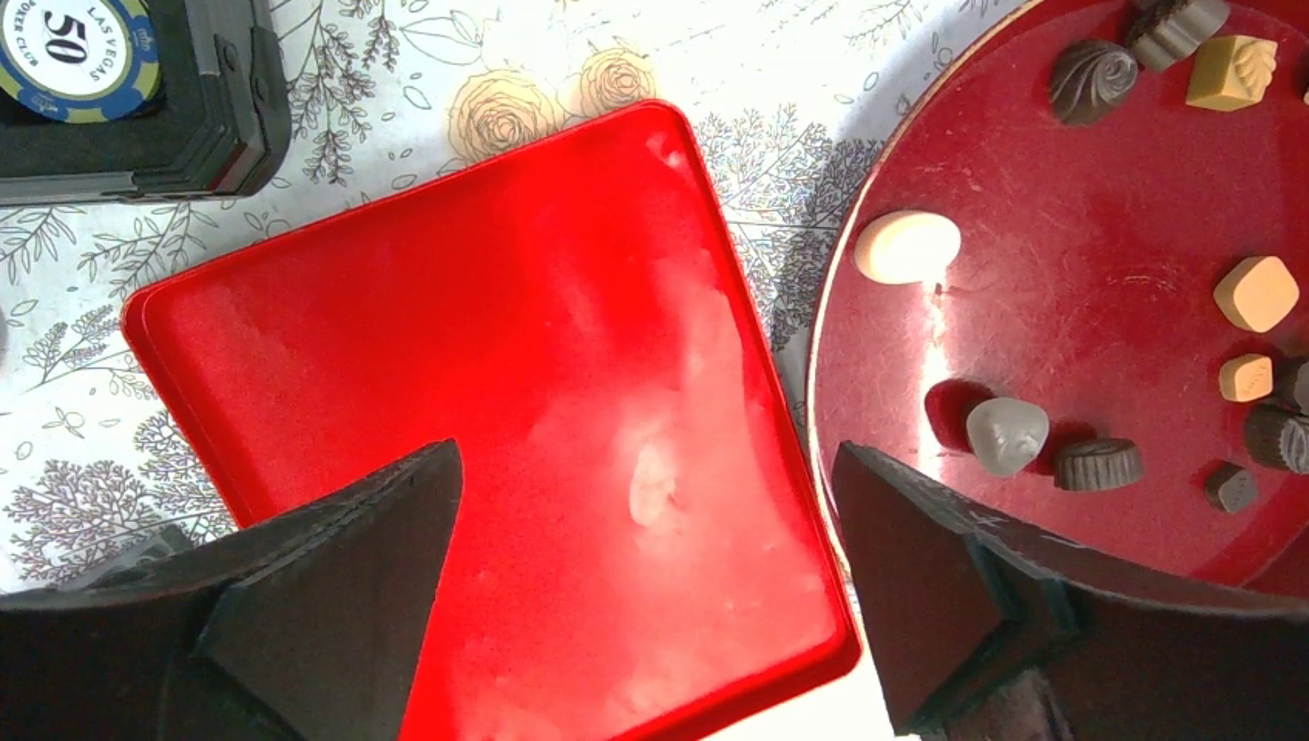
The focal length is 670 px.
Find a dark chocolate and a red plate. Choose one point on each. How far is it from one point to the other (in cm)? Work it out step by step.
Dark chocolate: pixel (1093, 77), depth: about 23.5 cm
Red plate: pixel (507, 312), depth: about 24.1 cm
Offset across the image: about 22.7 cm
Depth offset = 24.1 - 23.5 = 0.6 cm
Straight-line distance = sqrt(offset across the image^2 + depth offset^2) = sqrt(22.7^2 + 0.6^2) = 22.7 cm
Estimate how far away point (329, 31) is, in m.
0.21
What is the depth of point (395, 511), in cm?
11.3
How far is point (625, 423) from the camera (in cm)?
25.7
